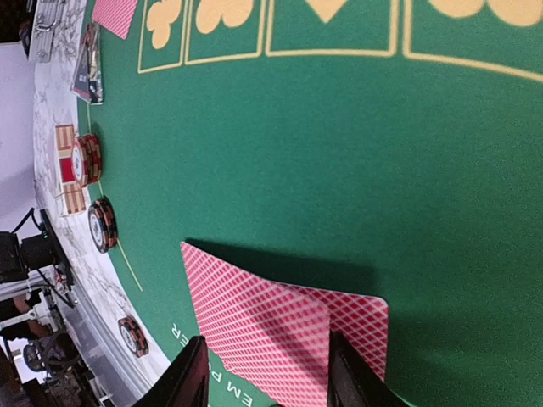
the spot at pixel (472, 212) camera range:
6.0 centimetres
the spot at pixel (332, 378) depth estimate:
8.4 centimetres
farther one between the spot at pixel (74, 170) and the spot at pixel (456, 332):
the spot at pixel (74, 170)
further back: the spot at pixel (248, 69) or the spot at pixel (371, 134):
the spot at pixel (248, 69)
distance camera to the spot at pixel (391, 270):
7.7 centimetres
